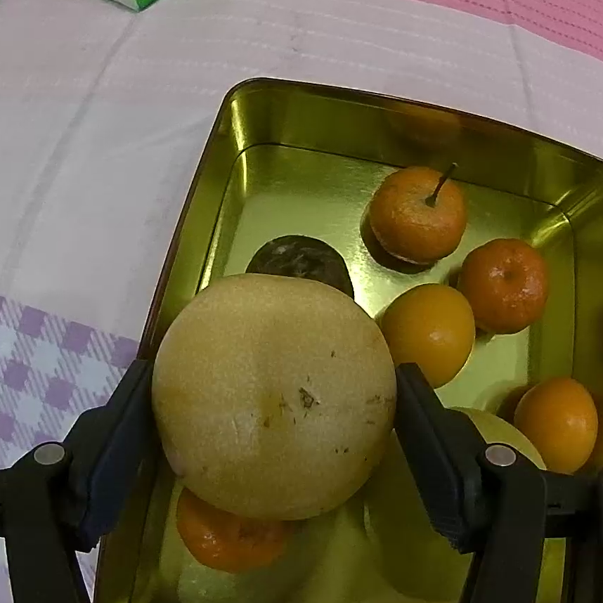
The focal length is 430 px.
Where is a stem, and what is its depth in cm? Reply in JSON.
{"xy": [433, 195], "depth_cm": 15.1}
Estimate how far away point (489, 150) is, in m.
0.16
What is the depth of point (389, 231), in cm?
15.8
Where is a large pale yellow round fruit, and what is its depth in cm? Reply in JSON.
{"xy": [272, 412], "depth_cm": 8.9}
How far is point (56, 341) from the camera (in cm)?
16.8
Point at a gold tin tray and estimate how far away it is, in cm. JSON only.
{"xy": [412, 110], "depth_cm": 14.9}
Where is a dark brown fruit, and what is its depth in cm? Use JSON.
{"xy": [296, 261], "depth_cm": 15.2}
